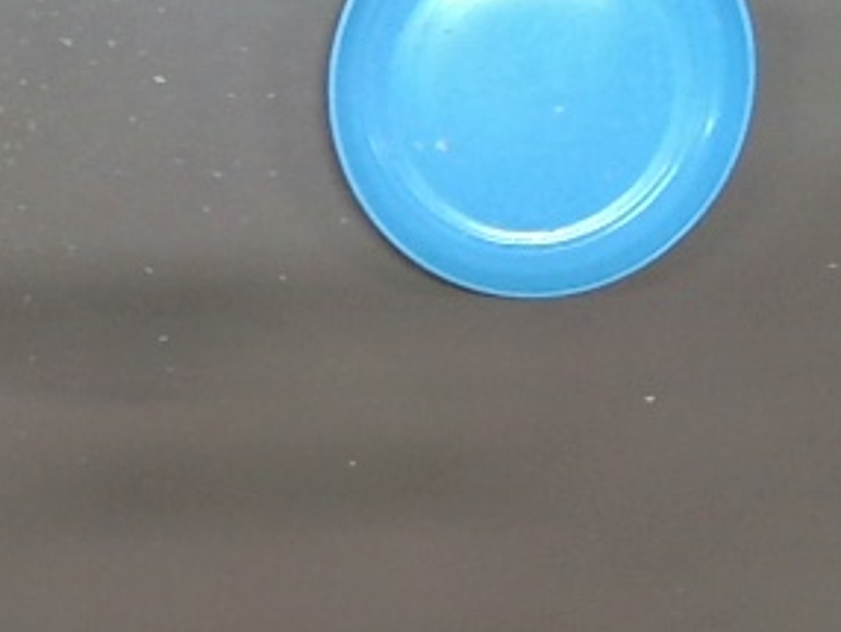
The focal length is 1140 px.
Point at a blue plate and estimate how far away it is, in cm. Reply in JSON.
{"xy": [542, 57], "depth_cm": 54.0}
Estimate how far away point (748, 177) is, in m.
0.568
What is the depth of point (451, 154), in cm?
55.2
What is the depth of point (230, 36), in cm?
53.9
